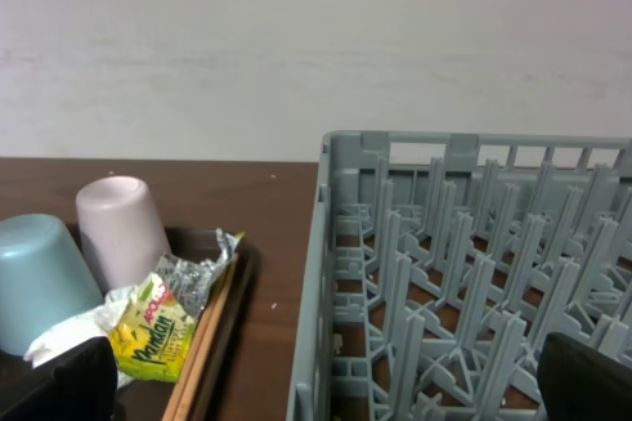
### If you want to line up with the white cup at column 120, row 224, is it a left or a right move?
I'm going with left.

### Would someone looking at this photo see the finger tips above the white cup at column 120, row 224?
No.

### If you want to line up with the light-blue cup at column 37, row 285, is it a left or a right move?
I'm going with left.

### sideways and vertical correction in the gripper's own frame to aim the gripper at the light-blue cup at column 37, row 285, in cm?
Shift 19.7 centimeters left and 8.6 centimeters down.

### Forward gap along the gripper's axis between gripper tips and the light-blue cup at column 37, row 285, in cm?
Looks like 16.3 centimeters.

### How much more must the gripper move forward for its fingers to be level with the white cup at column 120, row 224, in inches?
8.8 inches ahead.

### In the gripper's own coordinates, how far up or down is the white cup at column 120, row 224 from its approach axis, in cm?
Move the gripper 7.0 centimeters down.

